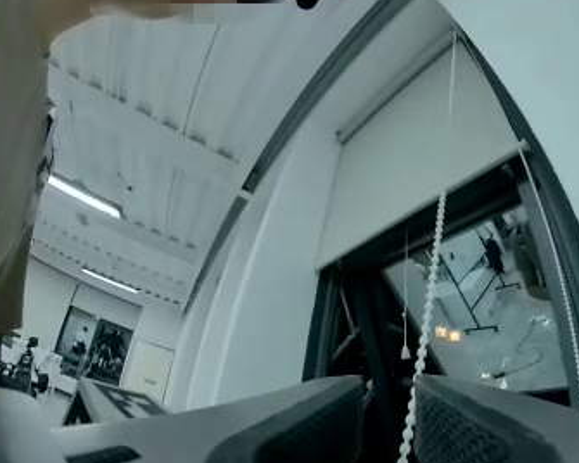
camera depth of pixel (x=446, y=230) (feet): 2.0
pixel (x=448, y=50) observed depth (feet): 2.5
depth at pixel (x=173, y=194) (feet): 9.0
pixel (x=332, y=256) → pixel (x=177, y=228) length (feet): 9.4
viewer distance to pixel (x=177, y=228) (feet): 10.8
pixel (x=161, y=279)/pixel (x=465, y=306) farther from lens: pixel (x=161, y=279)
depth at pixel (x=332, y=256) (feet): 2.8
